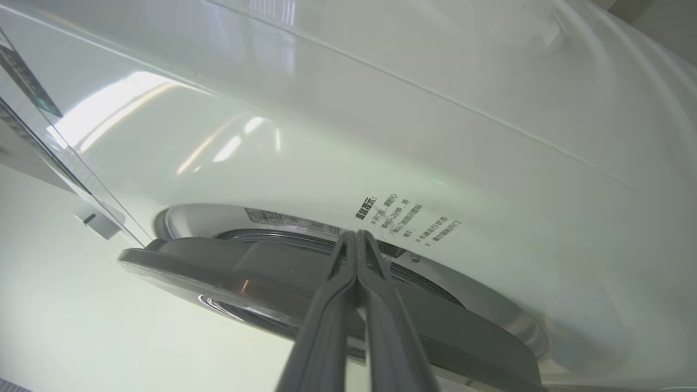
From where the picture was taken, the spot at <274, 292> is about 154 millimeters away.
